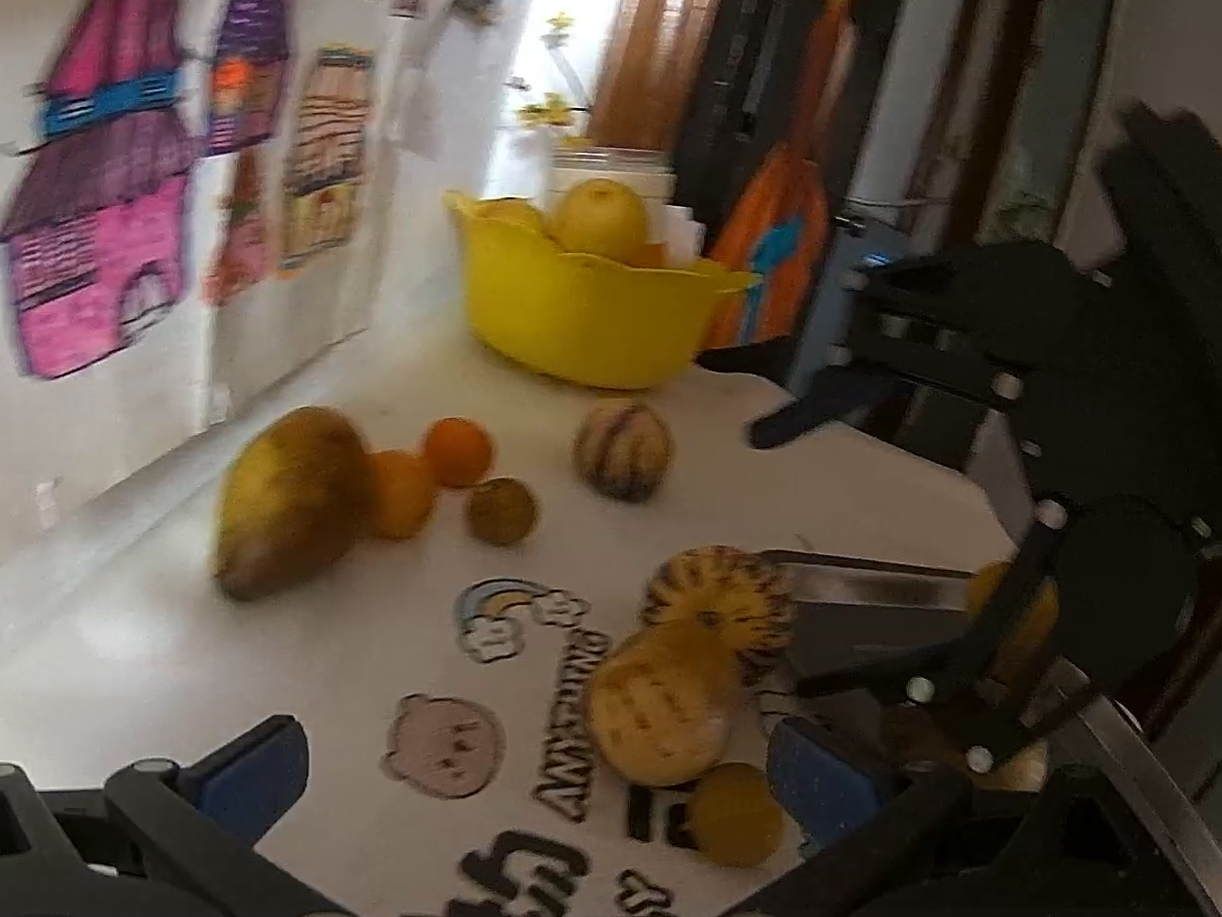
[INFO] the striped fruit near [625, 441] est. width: 4.7 cm
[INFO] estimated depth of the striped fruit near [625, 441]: 33.7 cm
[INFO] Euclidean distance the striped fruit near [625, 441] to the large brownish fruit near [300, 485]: 16.9 cm
